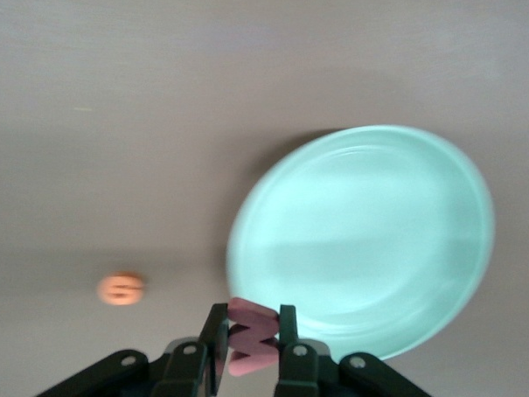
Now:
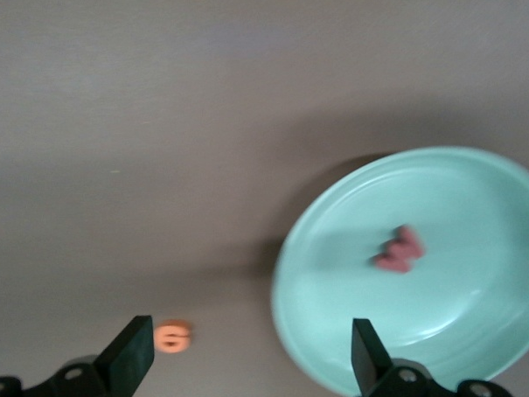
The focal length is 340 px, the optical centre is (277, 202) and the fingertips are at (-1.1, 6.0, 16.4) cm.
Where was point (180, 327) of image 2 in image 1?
[133, 279]
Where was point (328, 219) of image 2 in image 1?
[282, 190]
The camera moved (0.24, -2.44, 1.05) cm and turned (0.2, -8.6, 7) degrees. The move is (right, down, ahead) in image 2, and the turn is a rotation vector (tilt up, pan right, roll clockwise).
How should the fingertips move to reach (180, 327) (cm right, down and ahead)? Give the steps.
Match in image 1: (133, 279)
Lens distortion: small
Corrected for the turn = (133, 279) rotated by (-0.2, 8.6, -7) degrees = (200, 290)
Shift in y = 290 - 327 = -37 px
Pixels from centre = 290 - 202 = 88 px
Depth = (focal length · move down - pixels from centre · move ahead) / shift = (340 · (-2.44) - 88 · 1.05) / (-37) = (-829.6 - 92.4) / (-37) = -922 / (-37) = 24.9 cm
Right of the camera = (x - centre x) · depth / focal length = (180 - 277) · 24.9 / 340 = -7.1 cm
Down from the camera = (y - centre y) · depth / focal length = (327 - 202) · 24.9 / 340 = 9.2 cm
Offset = (right, down, depth) - fingertips = (-7.1, 9.2, 24.9) - (-1.1, 6.0, 16.4) = (-6.0, 3.2, 8.5) cm
Between the fingers? no
